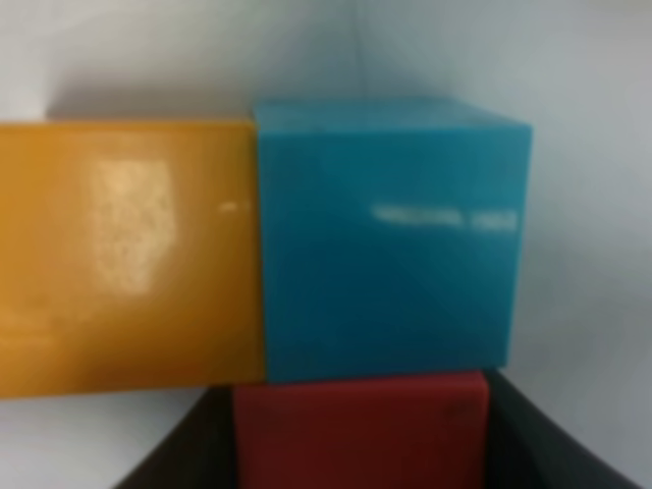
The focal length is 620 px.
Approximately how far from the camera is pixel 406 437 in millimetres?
111

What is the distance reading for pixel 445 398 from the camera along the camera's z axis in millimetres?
109

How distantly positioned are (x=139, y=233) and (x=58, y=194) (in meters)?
0.013

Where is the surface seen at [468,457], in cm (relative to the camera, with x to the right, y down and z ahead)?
(2.6, 3.9, 11.4)

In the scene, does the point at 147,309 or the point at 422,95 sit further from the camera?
the point at 422,95

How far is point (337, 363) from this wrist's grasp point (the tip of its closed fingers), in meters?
0.018

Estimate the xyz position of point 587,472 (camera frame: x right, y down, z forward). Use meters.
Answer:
(0.039, 0.034, 0.094)

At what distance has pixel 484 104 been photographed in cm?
12.2

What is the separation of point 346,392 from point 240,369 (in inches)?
0.73

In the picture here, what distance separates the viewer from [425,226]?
99mm

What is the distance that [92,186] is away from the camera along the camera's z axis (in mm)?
94

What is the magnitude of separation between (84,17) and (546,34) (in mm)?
86

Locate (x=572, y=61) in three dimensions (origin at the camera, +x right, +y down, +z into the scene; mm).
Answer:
(47, -36, 121)

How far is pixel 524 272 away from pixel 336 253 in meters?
0.051

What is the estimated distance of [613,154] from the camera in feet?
0.415

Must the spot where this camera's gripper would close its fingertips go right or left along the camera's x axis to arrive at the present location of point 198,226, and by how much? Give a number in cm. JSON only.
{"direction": "left", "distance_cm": 2.3}

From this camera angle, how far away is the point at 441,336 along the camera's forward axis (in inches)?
4.17

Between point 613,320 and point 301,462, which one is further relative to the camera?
point 613,320

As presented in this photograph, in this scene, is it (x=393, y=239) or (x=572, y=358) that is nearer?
(x=393, y=239)

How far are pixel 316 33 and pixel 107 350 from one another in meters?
0.068

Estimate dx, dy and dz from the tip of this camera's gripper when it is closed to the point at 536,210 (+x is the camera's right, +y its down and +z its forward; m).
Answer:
(0.040, -0.037, 0.007)

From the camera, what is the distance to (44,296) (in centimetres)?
9.7

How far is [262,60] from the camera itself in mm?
119

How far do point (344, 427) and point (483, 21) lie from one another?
0.259ft

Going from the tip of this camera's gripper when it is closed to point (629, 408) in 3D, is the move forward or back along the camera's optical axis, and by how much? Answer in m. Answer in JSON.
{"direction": "forward", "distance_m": 0.024}
